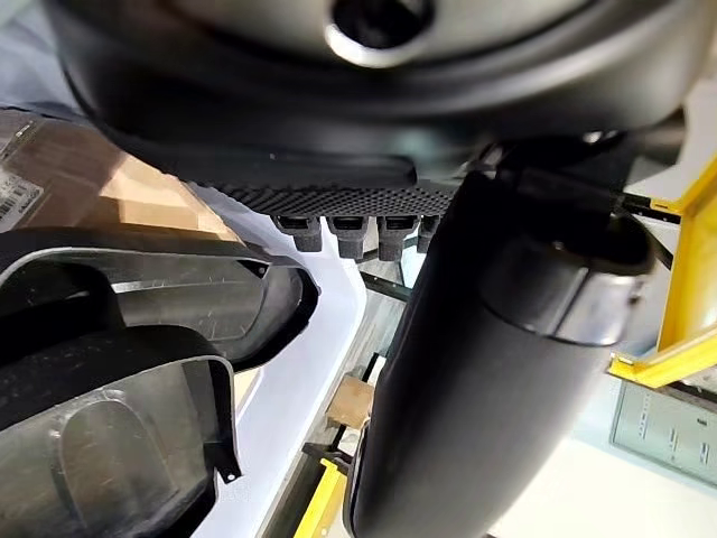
- Tell me the distance from the camera to the spot at pixel (457, 396).
[a] 3 inches
[b] 2 inches
- [b] 2 inches
- Tell me the distance from the camera to the spot at pixel (174, 183).
[a] 15 inches
[b] 9 inches
[c] 35 inches
[d] 22 inches
- [b] 9 inches
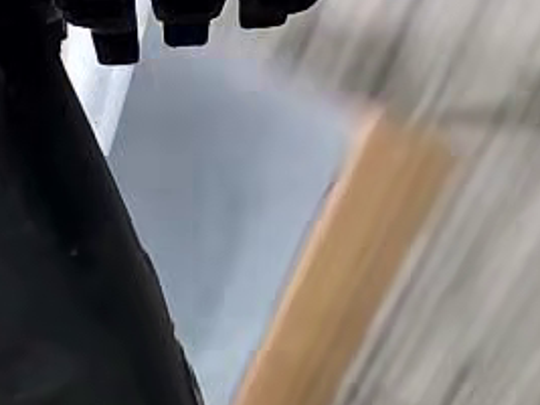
- Tell me the distance from the camera to the spot at pixel (138, 399).
[a] 1 inch
[b] 3 inches
[c] 2 inches
[d] 5 inches
- [b] 3 inches
- Tell me the distance from the camera to the spot at pixel (342, 367).
[a] 27 inches
[b] 15 inches
- [a] 27 inches
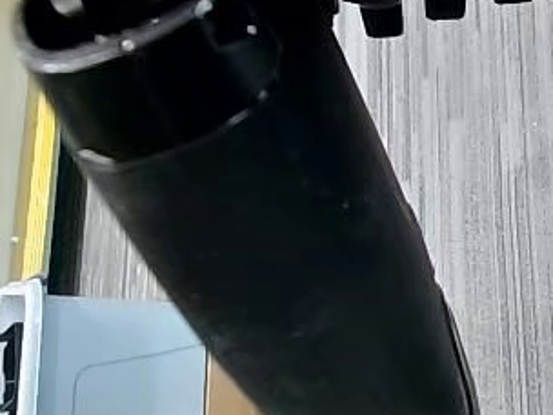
- Tell me the distance from the camera to the spot at pixel (521, 91).
[a] 13 inches
[b] 3 inches
[c] 6 inches
[d] 29 inches
- [d] 29 inches
- Tell me the distance from the camera to the spot at pixel (253, 312). A rough figure will do.
- 3 inches
